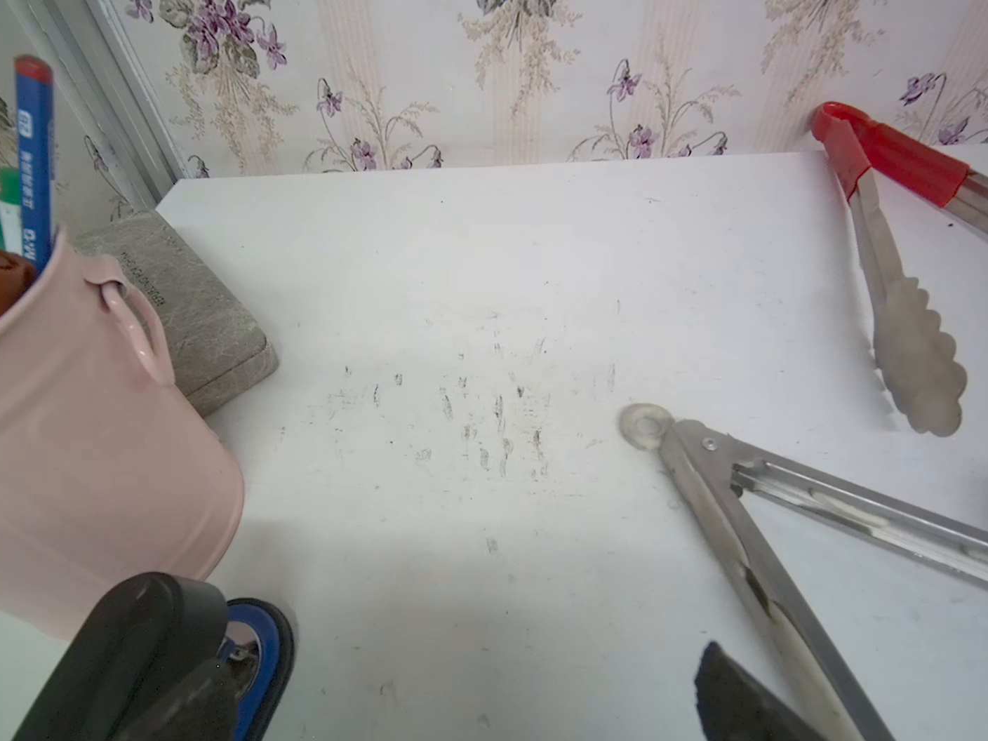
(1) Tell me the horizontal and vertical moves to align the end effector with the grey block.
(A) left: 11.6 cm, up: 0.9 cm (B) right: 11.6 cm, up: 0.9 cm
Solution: A
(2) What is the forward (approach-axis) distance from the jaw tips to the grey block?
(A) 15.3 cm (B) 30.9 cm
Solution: A
